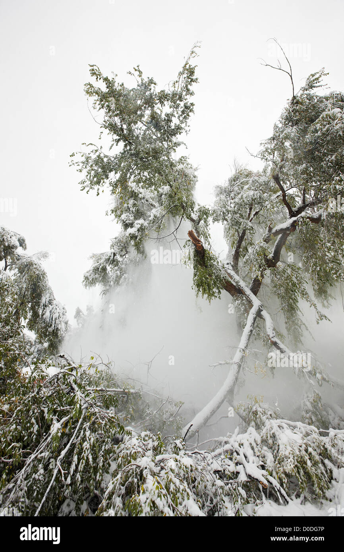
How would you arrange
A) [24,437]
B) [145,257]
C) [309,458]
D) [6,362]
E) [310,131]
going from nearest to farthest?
[24,437], [309,458], [6,362], [310,131], [145,257]

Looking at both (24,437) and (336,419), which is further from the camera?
(336,419)

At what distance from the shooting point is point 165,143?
673 centimetres

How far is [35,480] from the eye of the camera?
2086mm

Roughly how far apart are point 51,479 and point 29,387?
1129mm

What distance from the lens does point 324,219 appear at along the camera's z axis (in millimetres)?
5082

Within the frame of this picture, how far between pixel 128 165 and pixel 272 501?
7.25 m

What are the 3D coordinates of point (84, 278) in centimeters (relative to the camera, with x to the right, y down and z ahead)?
(-406, 10, 939)

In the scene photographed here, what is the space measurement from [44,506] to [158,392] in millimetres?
5559

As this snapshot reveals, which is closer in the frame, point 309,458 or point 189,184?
point 309,458

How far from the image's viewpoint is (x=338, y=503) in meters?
2.46

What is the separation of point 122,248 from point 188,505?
8863mm

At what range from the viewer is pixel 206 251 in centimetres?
617

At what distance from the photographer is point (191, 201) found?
250 inches

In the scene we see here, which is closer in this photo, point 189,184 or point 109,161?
point 109,161

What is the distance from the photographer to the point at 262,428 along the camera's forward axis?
13.1 feet

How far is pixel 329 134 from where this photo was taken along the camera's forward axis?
4.75m

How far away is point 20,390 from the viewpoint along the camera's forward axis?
9.73 ft

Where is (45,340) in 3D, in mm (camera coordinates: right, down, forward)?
(-4226, 2150, 6789)

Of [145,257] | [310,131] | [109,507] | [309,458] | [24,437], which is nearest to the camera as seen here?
[109,507]

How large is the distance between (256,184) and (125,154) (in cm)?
435

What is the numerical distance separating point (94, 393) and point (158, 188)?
610cm
